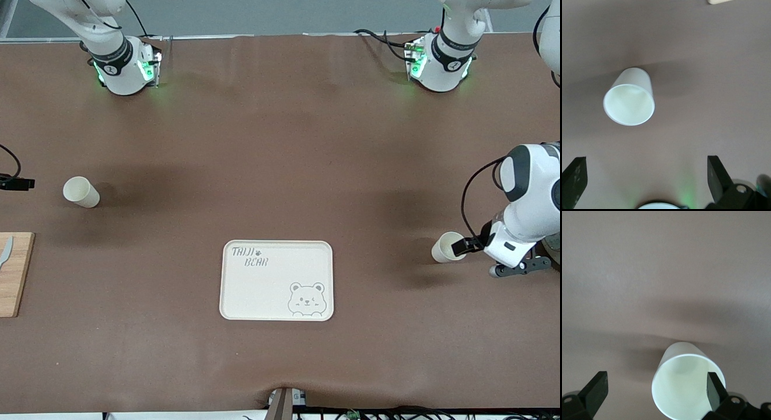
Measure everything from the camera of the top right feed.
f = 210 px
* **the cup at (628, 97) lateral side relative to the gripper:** Left
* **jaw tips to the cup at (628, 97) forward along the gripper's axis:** 19.7 centimetres
